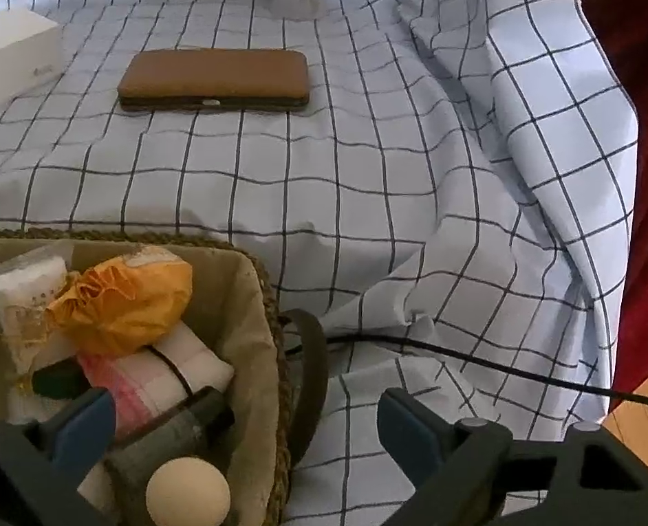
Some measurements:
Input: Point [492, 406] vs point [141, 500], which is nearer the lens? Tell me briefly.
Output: That's point [141, 500].
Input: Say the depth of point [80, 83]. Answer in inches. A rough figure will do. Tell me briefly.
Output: Approximately 16 inches.
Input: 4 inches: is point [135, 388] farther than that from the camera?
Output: yes
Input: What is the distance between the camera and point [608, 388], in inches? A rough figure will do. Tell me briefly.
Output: 13 inches or so.
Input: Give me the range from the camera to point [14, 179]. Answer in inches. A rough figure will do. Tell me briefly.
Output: The depth is 12 inches.
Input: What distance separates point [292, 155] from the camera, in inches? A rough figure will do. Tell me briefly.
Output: I'd estimate 13 inches.
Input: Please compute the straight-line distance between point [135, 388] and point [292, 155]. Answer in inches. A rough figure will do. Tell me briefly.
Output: Straight line: 7 inches.
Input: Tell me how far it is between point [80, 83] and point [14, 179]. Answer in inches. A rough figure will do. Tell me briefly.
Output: About 6 inches apart.
